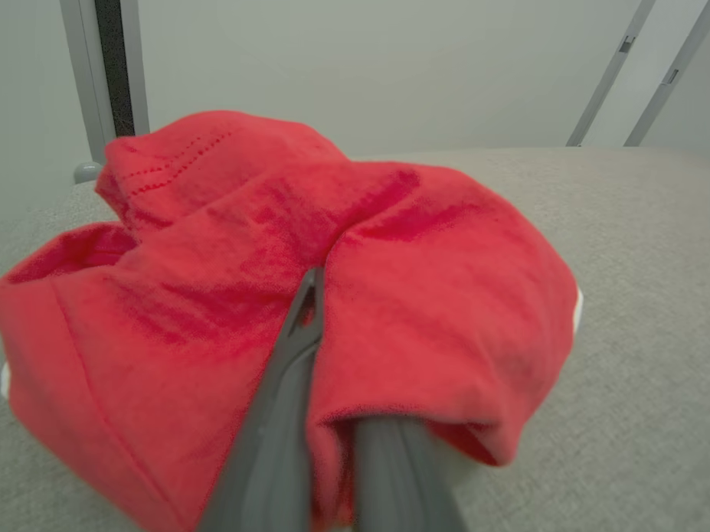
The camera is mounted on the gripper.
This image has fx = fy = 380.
Where along the depth axis is point [453, 83], counting from the camera?
28.3 inches
Tell me the distance between the camera and point [498, 511].
4.6 inches
distance camera the point at [691, 293]
9.3 inches
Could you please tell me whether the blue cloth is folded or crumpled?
The cloth is crumpled, but it is red rather than blue.
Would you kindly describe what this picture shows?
A gripper's dark grey fingers are holding a bunched-up piece of fabric above a pale, speckled surface, with light panels in the background.
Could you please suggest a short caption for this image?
Gripper grasping rumpled fabric
Which one is farther, camera-wise: point [85, 452] or point [669, 94]?
Point [669, 94]
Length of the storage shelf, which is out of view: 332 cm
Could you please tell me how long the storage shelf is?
The storage shelf is 332 cm long.
